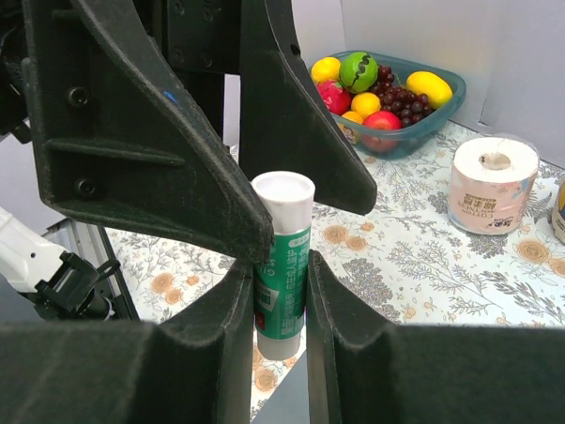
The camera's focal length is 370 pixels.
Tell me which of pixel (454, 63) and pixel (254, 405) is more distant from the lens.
pixel (454, 63)

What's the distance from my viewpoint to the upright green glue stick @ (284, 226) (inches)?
about 4.3 inches

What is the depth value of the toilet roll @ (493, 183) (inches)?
about 19.0 inches

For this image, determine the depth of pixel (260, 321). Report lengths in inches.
about 3.2 inches

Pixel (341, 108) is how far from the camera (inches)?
about 30.7 inches

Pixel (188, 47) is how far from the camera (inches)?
about 6.0 inches

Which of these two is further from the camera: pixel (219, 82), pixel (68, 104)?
pixel (219, 82)

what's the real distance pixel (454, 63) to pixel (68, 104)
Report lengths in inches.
about 30.4 inches

